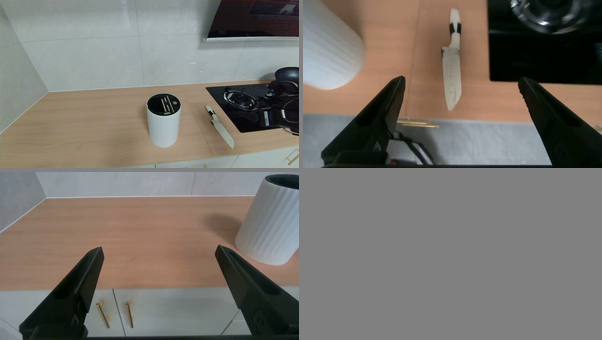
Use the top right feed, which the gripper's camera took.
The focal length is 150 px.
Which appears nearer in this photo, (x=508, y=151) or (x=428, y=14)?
(x=428, y=14)

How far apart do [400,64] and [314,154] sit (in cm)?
123.9

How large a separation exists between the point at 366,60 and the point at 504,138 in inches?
39.59

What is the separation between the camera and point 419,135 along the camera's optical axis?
1.093 metres

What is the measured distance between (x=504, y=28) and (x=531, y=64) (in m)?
0.125

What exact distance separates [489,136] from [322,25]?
3.482ft

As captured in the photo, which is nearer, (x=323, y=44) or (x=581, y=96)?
(x=323, y=44)

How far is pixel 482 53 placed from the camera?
0.403 m

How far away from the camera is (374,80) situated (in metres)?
0.377

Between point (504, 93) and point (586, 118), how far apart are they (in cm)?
20.3

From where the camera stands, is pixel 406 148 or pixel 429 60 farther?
pixel 406 148

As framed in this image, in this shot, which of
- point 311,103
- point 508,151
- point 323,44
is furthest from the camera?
point 508,151

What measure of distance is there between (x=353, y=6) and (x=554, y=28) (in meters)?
0.576

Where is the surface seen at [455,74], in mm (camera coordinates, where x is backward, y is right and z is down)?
(-372, 9, -22)

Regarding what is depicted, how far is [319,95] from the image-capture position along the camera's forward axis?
0.365m

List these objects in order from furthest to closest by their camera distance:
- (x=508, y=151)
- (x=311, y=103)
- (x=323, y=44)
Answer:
(x=508, y=151) > (x=311, y=103) > (x=323, y=44)

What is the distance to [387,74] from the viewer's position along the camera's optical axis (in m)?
0.382

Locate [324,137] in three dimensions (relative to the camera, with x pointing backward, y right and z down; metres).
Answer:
(-1.112, -0.931, 0.400)

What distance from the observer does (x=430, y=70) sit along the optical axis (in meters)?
0.387

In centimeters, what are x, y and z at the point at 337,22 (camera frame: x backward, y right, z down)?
(-30.7, -23.1, -12.4)

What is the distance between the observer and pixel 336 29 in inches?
11.62

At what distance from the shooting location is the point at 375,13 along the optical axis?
0.438 meters

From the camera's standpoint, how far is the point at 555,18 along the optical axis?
16.82 inches
